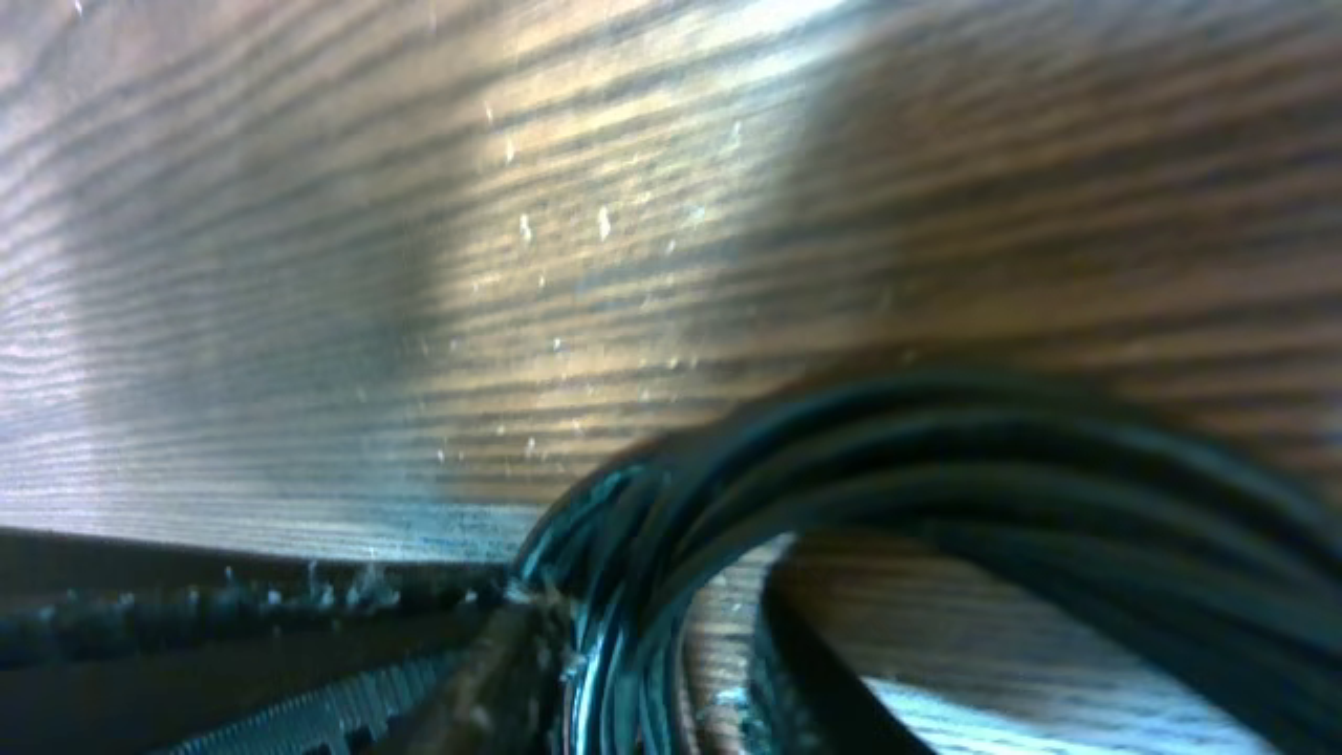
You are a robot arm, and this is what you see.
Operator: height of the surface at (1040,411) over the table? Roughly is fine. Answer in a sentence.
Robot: It's 0 inches up.
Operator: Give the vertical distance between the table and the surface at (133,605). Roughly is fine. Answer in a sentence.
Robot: Its height is 2 inches.
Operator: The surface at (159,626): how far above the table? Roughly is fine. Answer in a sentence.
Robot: It's 2 inches up.
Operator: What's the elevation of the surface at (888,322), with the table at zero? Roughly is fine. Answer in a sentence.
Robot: Its height is 0 inches.
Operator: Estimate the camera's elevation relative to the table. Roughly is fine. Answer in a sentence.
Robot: The camera is at 3 inches.
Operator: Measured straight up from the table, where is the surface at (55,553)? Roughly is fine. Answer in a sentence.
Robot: Its height is 2 inches.
